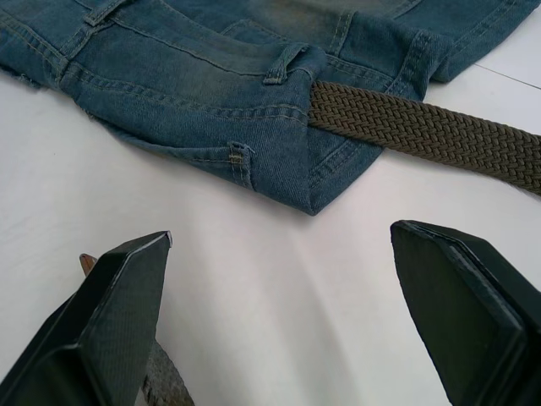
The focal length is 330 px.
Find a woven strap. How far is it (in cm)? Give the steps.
Position in the image: (421, 130)
Edge pixels: (421, 157), (436, 106)
Apparent span = √((436 - 421)² + (157 - 106)²) = 53 px
True span ≈ 3.4 cm
Depth = focal length × true span / apparent span = 330 × 3.4 / 53 = 21.2 cm
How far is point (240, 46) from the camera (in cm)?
24.2
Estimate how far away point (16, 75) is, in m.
0.27
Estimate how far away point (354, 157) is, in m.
0.21
